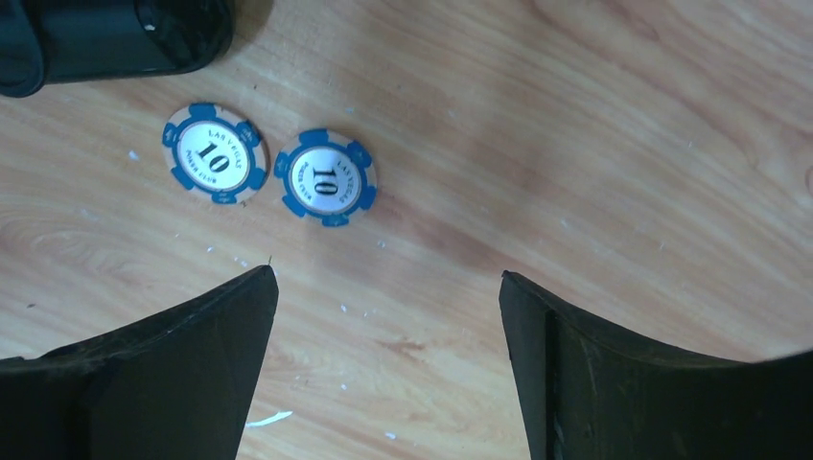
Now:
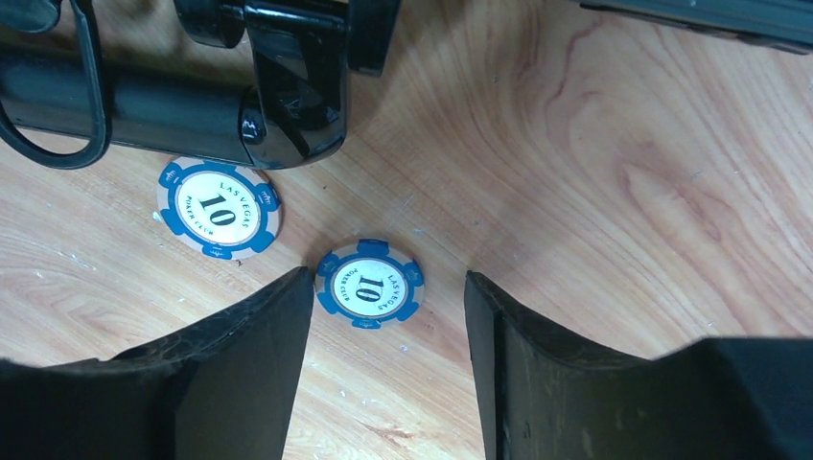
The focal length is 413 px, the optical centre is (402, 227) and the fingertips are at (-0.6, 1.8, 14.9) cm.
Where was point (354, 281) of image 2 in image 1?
[309, 176]
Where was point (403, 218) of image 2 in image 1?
[332, 100]
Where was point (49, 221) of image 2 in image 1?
[57, 182]
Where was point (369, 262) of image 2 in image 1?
[315, 151]
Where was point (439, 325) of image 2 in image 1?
[406, 210]
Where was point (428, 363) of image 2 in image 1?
[410, 257]
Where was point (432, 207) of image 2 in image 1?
[354, 81]
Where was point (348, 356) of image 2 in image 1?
[333, 264]
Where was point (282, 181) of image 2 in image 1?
[220, 92]
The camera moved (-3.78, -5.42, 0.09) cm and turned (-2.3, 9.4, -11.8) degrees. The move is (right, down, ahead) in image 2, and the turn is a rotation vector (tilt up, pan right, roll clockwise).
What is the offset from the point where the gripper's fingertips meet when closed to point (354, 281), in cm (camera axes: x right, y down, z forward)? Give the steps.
Match in image 1: (309, 176)
Lens distortion: small
Without the rotation = (309, 176) rotated by (2.3, -9.4, 11.8) degrees = (249, 130)
Shift in y = 130 − 281 = -151 px
Pixels from centre = 130 − 227 = -97 px
Depth = (focal length × move down − pixels from centre × move ahead) / shift = (413 × (-5.42) − (-97) × 0.09) / (-151) = (-2238.46 − (-8.73)) / (-151) = -2229.73 / (-151) = 14.8 cm
Right of the camera = (x − centre x) × depth / focal length = (354 − 402) × 14.8 / 413 = -1.7 cm
Down from the camera = (y − centre y) × depth / focal length = (281 − 227) × 14.8 / 413 = 1.9 cm
From the fingertips = (right, down, depth) − fingertips = (-1.7, 1.9, 14.8) − (-0.6, 1.8, 14.9) = (-1.1, 0.1, -0.1) cm
If I closed now, would that point be between the fingertips? yes
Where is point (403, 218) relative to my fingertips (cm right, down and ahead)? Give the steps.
Match in image 1: (332, 100)
Lens distortion: small
Without the rotation = (332, 100) rotated by (2.3, -9.4, 11.8) degrees = (290, 57)
Shift in y = 57 − 218 = -161 px
Pixels from centre = 57 − 227 = -170 px
Depth = (focal length × move down − pixels from centre × move ahead) / shift = (413 × (-5.42) − (-170) × 0.09) / (-161) = (-2238.46 − (-15.3)) / (-161) = -2223.16 / (-161) = 13.8 cm
Right of the camera = (x − centre x) × depth / focal length = (403 − 402) × 13.8 / 413 = 0.0 cm
Down from the camera = (y − centre y) × depth / focal length = (218 − 227) × 13.8 / 413 = -0.3 cm
From the fingertips = (right, down, depth) − fingertips = (0.0, -0.3, 13.8) − (-0.6, 1.8, 14.9) = (0.6, -2.1, -1.1) cm
If I closed now, would that point be between the fingertips? no
